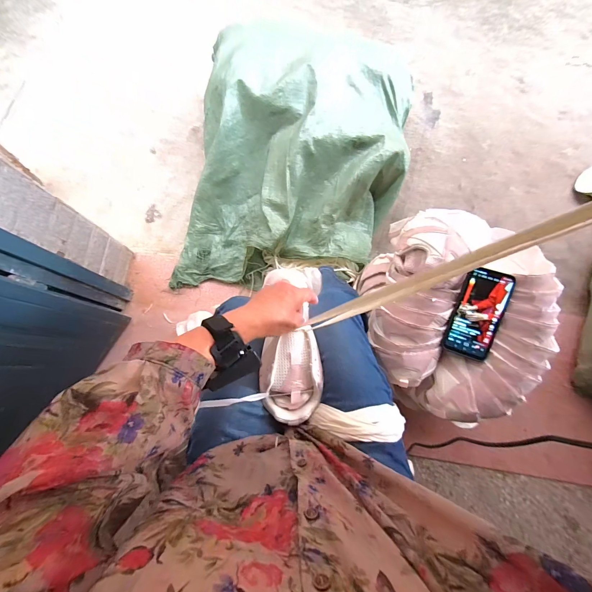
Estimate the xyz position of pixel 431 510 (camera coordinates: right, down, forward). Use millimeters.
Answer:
(123, 195, 258)

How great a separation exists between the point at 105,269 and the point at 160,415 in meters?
0.80

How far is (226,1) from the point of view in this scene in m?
1.54

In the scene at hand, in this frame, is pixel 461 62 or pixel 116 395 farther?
pixel 461 62

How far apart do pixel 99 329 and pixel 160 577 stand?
0.84 metres

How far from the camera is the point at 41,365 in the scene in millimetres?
710

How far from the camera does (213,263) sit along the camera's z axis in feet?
3.15

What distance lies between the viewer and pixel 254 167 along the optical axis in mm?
952

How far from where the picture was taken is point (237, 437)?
42.1cm

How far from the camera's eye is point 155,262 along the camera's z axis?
100.2cm

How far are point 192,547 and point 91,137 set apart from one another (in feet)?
5.33

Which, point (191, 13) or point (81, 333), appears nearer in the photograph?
point (81, 333)

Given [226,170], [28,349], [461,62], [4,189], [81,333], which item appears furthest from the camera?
[461,62]

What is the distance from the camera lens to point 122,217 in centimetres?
109.4

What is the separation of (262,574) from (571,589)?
188 mm

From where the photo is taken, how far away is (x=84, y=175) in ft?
3.93

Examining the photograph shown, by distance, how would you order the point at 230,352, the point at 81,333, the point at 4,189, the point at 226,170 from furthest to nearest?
the point at 226,170 → the point at 81,333 → the point at 4,189 → the point at 230,352

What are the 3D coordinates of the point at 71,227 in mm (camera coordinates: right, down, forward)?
(-572, -175, 723)

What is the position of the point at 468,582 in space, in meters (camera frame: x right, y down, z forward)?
(0.120, 0.199, 0.198)

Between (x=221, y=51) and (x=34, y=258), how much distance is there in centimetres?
83.9

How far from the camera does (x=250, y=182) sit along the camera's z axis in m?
0.96

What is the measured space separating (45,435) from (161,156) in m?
1.25

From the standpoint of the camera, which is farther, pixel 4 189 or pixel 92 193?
pixel 92 193
